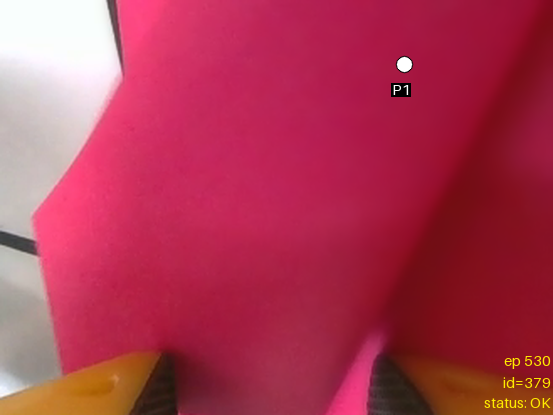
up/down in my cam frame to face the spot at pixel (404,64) up
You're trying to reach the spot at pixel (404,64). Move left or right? right
